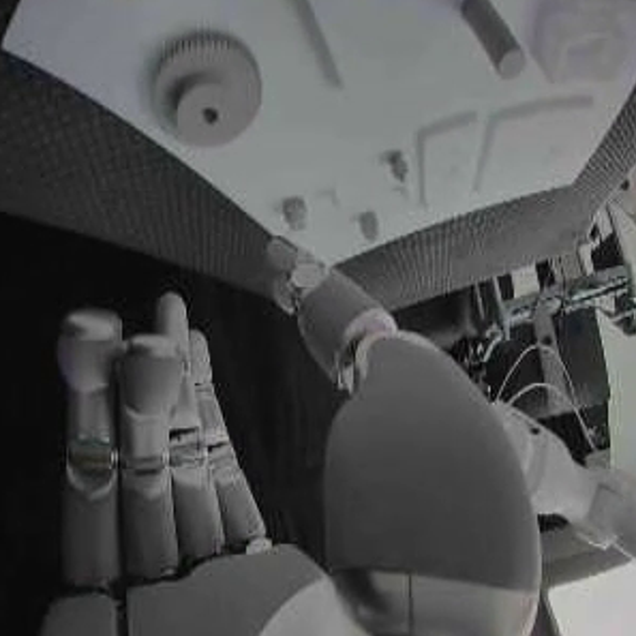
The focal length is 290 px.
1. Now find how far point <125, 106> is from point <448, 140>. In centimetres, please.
23.3cm
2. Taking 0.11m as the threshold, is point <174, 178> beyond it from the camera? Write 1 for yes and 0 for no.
1
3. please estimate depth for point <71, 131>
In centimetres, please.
12.2cm
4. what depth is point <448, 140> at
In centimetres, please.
22.0cm
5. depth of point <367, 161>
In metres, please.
0.240m
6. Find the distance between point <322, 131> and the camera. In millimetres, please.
200mm
